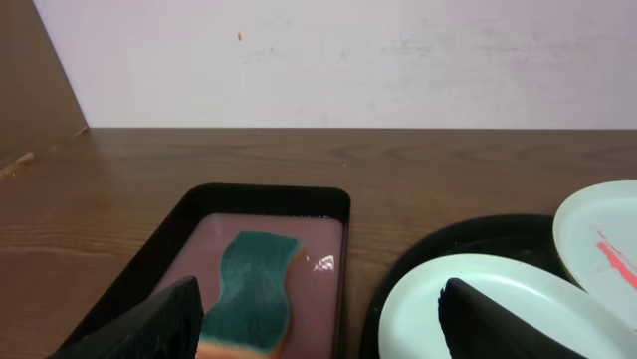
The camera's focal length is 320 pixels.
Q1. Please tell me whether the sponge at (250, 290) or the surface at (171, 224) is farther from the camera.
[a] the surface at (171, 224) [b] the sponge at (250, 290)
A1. a

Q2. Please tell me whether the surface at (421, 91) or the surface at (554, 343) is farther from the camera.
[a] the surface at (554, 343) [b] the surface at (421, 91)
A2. b

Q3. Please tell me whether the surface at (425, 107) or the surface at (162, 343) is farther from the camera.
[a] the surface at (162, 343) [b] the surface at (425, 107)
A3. b

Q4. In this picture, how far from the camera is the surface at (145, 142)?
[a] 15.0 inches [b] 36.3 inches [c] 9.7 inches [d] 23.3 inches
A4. d

